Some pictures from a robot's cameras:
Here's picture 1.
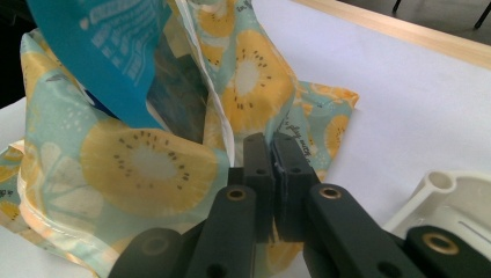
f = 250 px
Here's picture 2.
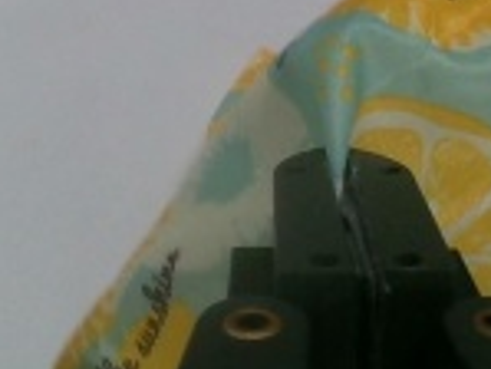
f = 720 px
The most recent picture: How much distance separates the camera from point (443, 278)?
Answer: 3.1 inches
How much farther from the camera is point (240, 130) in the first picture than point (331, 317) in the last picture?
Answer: 1.7 inches
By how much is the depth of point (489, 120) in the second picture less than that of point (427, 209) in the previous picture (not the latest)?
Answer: 1.1 inches
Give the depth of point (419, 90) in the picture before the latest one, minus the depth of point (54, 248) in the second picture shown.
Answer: -3.4 inches
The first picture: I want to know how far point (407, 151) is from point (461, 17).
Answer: 64.9 inches
